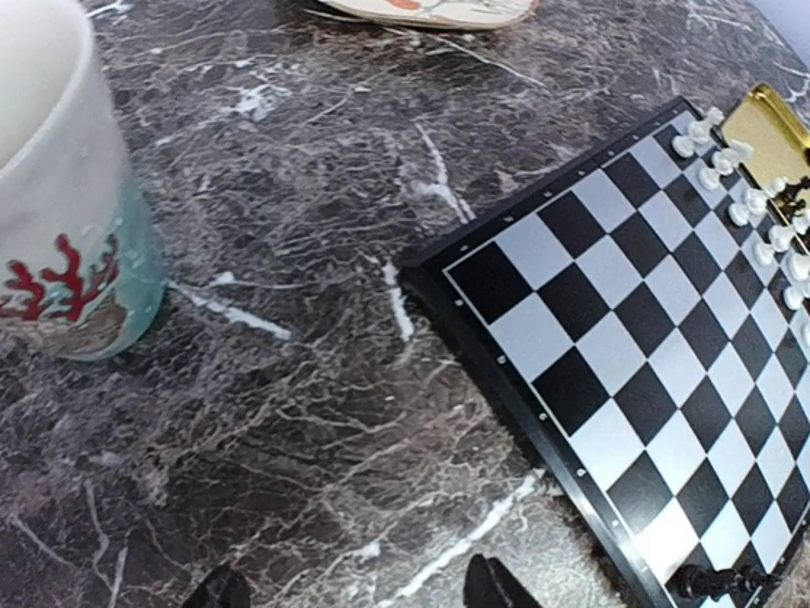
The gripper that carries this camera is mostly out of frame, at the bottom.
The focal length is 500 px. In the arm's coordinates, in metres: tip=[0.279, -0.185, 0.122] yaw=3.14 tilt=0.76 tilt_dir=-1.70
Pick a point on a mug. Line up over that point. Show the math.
Mug: at (25, 226)
Spot straight below the gripper: (325, 537)
Error right in the picture: about -0.081 m
Error up in the picture: about 0.078 m
Picture right, in the arm's axes = (cos(yaw), sin(yaw)) = (cos(3.14), sin(3.14)) = (-1.000, 0.002)
Picture up, in the arm's axes = (-sin(yaw), cos(yaw)) = (-0.002, -1.000)
Move = error right * picture right + error up * picture up = -0.081 * (-1.000, 0.002) + 0.078 * (-0.002, -1.000) = (0.081, -0.078) m
Target = tip + move = (0.279, -0.185) + (0.081, -0.078) = (0.360, -0.263) m
Distance to move = sqrt(0.081^2 + (-0.078)^2) = 0.112 m
Already lined up (within 0.02 m)? 0.112 >= 0.02, so no
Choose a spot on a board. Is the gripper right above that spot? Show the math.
Board: at (607, 301)
Spot straight below the gripper: (325, 537)
Error right in the picture: about 0.140 m
Error up in the picture: about 0.103 m
Picture right, in the arm's axes = (cos(yaw), sin(yaw)) = (cos(3.14), sin(3.14)) = (-1.000, 0.002)
Picture up, in the arm's axes = (-sin(yaw), cos(yaw)) = (-0.002, -1.000)
Move = error right * picture right + error up * picture up = 0.140 * (-1.000, 0.002) + 0.103 * (-0.002, -1.000) = (-0.140, -0.103) m
Target = tip + move = (0.279, -0.185) + (-0.140, -0.103) = (0.139, -0.288) m
Distance to move = sqrt((-0.140)^2 + (-0.103)^2) = 0.174 m
Lined up (within 0.02 m)? 0.174 >= 0.02, so no
